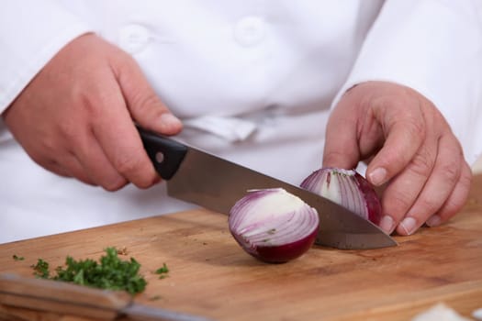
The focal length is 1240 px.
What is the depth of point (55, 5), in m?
1.133
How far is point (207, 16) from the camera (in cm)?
115.4
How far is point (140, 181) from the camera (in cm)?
112.8
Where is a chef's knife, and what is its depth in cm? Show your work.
Location: (239, 180)
Endpoints: (145, 149), (397, 244)
Size in pixels = sqrt((397 - 145)^2 + (244 - 149)^2) = 269 px
Physical size: about 23.5 cm
Depth = focal length * physical size / size in pixels = 1240 * 23.5 / 269 = 108.3 cm
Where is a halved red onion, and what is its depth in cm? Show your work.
Location: (274, 225)
Endpoints: (229, 215), (317, 233)
Size in pixels = sqrt((317 - 229)^2 + (233 - 215)^2) = 90 px
Physical size: about 6.9 cm
Depth = focal length * physical size / size in pixels = 1240 * 6.9 / 90 = 95.1 cm
